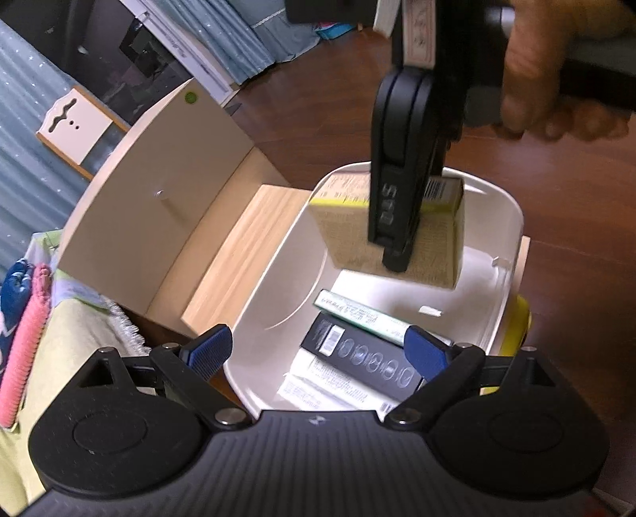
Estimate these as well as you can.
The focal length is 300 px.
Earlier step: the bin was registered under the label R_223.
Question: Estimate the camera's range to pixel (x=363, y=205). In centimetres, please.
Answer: 19.1 centimetres

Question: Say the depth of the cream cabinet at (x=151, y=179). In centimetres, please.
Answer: 42.7 centimetres

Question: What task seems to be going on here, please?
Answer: Moving small boxes into or out of a bin.

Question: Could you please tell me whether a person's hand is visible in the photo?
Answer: Yes, at the upper right.

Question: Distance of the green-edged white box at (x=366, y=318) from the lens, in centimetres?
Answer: 27.0 centimetres

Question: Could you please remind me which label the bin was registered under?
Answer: The bin was registered under the label R_223.

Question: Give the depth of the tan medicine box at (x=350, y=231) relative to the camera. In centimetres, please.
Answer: 21.0 centimetres

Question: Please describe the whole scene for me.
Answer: A black gripper with blue pads is in front of a white plastic bin holding several small boxes, while another black gripper, with a hand beside it, is over the bin at a tan box. A cream cabinet stands next to the bin on a dark wood floor. Blue curtains and a bed with pink and blue items are visible in the background.

